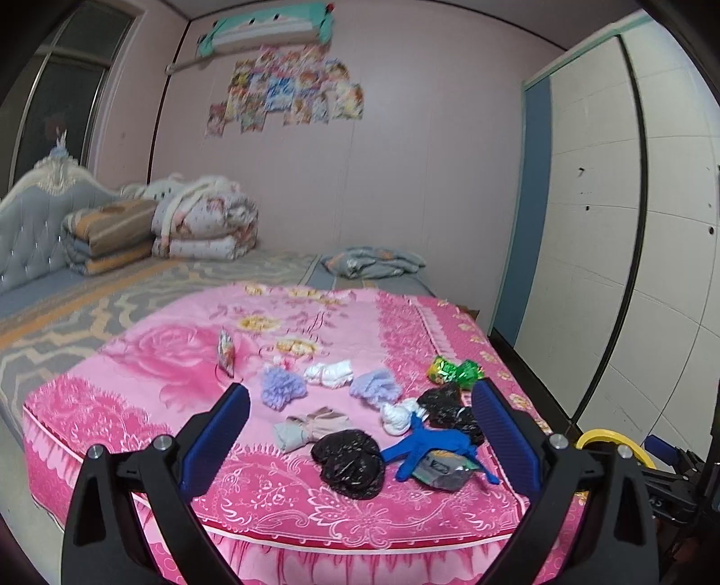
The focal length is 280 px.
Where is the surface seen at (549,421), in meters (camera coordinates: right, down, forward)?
(0.955, 0.580, 1.068)

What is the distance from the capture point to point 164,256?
1346 mm

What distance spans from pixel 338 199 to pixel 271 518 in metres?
1.81

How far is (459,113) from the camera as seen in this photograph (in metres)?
1.48

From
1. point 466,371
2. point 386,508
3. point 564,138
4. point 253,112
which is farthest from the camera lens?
point 253,112

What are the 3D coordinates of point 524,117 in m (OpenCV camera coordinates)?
(1.206, -1.390, 1.410)

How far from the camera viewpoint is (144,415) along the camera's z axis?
0.27 meters

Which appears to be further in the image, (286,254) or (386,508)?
(286,254)

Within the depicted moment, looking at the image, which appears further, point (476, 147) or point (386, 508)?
point (476, 147)

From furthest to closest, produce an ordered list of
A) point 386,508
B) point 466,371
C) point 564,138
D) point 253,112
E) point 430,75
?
1. point 253,112
2. point 430,75
3. point 564,138
4. point 466,371
5. point 386,508

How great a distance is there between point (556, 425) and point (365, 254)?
4.293 ft

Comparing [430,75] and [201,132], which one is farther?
[201,132]

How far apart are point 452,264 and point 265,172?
1.48 metres

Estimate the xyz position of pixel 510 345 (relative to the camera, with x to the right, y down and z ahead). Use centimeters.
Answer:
(100.3, 25.9, 164.0)

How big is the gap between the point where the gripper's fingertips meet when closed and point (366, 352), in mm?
439

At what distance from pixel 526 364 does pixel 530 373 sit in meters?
0.07

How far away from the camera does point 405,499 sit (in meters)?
0.24

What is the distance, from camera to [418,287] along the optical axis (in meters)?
1.32

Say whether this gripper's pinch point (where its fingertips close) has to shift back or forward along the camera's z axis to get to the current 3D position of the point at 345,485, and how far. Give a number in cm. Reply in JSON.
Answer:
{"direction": "forward", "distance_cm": 10.6}

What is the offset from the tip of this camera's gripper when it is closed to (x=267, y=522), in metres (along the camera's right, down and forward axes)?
(-0.089, 0.173, 0.065)

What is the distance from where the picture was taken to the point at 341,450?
0.855 ft

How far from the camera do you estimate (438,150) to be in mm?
1594

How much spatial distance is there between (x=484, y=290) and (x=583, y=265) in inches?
36.26

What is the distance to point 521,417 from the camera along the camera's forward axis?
0.08 meters

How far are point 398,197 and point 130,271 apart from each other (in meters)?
1.70

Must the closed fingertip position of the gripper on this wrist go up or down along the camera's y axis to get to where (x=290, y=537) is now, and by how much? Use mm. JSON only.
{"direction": "down", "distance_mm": 176}

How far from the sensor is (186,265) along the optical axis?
50.74 inches
